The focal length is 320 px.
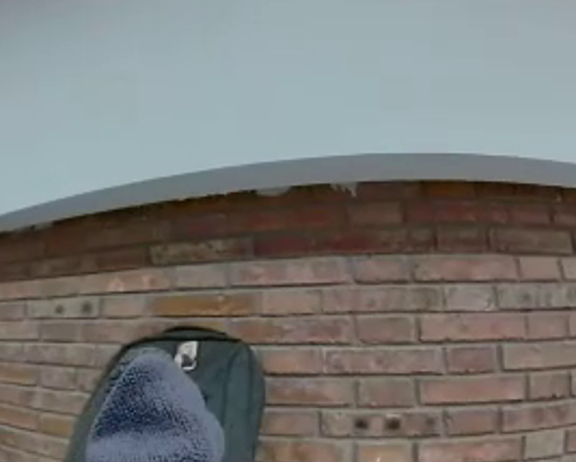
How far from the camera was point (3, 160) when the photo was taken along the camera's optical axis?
647mm

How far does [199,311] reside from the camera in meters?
0.643

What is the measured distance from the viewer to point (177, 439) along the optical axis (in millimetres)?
70

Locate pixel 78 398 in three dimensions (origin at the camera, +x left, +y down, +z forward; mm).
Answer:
(450, 370, 560)

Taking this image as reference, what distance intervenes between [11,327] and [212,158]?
0.680 m

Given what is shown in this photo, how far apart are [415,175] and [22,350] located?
0.983m

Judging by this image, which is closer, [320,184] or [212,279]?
[212,279]

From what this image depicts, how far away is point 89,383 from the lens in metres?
0.575

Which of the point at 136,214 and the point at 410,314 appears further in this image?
the point at 136,214

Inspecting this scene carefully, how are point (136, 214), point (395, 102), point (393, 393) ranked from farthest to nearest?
point (136, 214) → point (395, 102) → point (393, 393)

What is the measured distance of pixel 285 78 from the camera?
26.41 inches

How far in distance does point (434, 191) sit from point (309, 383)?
1.534 feet

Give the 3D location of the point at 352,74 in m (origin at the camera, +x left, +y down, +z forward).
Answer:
(-0.136, -0.301, 0.672)

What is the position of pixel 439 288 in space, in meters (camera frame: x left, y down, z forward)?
(-0.297, 0.098, 0.664)

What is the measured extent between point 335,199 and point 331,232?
72 millimetres

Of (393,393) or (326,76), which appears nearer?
(393,393)

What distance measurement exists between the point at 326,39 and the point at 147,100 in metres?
0.396

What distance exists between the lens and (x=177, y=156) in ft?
2.016

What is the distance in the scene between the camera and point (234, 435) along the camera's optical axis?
39.6cm

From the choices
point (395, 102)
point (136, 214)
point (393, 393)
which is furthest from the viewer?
point (136, 214)

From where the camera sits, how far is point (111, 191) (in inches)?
23.91

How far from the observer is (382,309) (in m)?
0.648

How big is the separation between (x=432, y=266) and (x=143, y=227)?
2.023 feet
